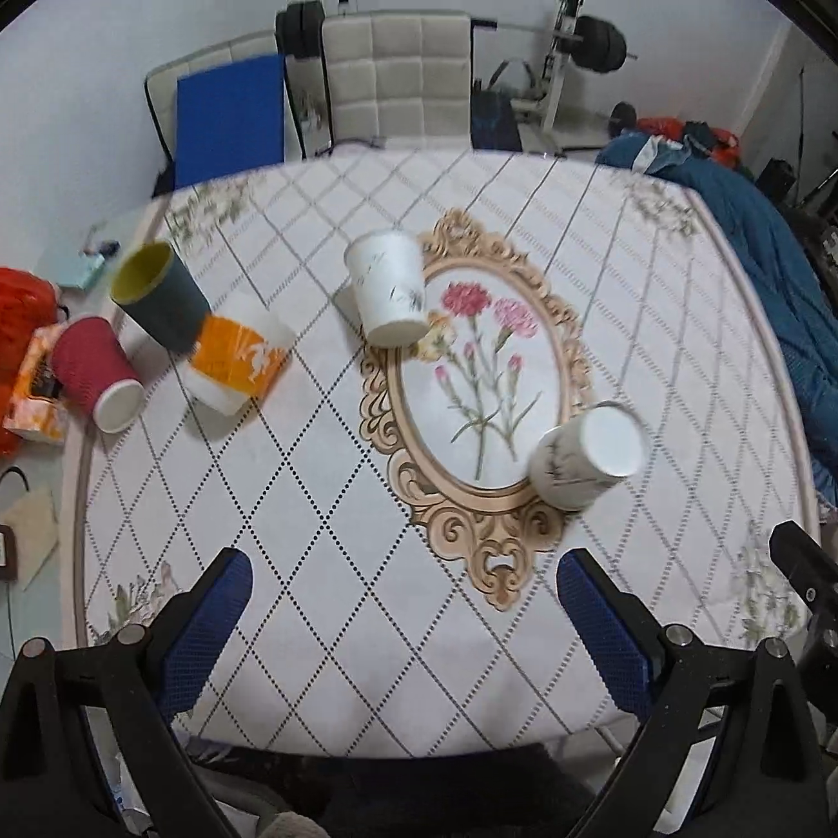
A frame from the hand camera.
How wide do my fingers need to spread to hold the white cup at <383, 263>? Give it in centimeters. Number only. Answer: 5.7
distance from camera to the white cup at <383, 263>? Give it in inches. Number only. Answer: 11.8
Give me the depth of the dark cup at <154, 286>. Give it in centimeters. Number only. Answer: 25.6
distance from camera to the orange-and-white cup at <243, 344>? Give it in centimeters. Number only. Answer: 27.7
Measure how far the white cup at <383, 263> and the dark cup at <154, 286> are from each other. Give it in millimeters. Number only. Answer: 191
